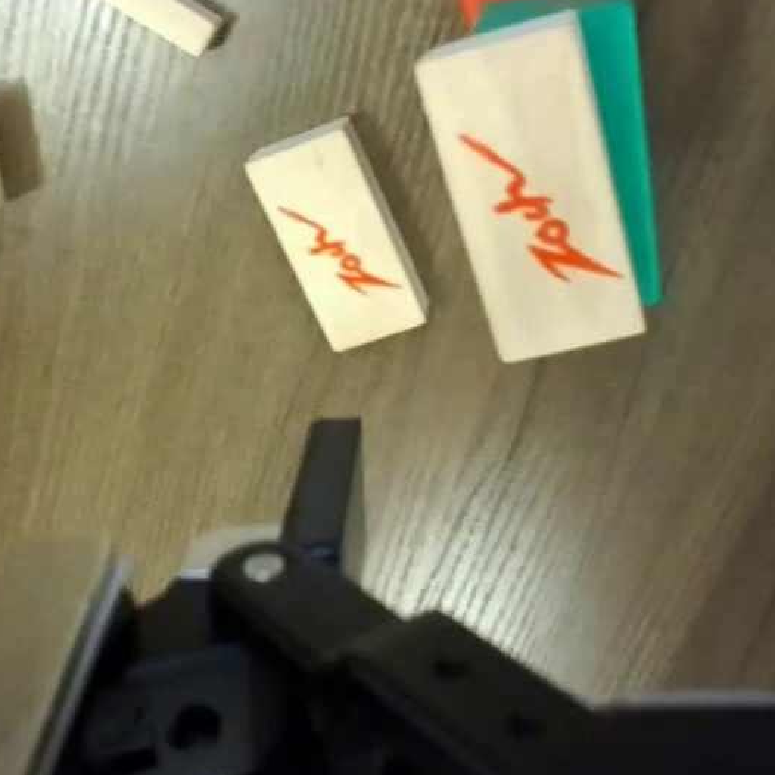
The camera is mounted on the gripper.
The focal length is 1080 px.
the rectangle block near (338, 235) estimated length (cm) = 6.2
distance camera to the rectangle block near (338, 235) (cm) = 29.2
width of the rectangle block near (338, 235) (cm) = 3.2
